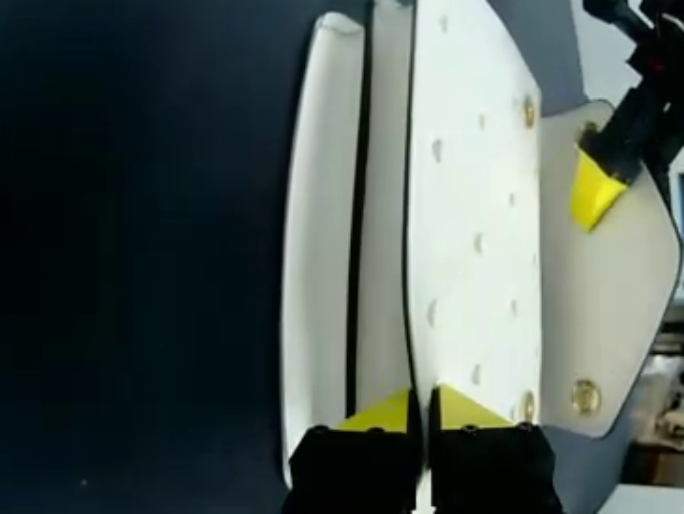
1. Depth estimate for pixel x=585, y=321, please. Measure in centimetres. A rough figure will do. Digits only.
18
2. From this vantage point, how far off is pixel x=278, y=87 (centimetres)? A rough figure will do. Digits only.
14
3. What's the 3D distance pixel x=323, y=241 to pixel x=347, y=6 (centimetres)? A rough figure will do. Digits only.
11
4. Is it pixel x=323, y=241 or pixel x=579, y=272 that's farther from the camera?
pixel x=579, y=272
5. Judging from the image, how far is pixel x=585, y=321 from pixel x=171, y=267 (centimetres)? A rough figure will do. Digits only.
19
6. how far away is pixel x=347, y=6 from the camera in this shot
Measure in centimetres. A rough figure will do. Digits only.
16
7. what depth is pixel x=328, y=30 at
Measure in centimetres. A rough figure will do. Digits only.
15
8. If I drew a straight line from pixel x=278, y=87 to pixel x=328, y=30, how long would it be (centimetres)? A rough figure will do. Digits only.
4
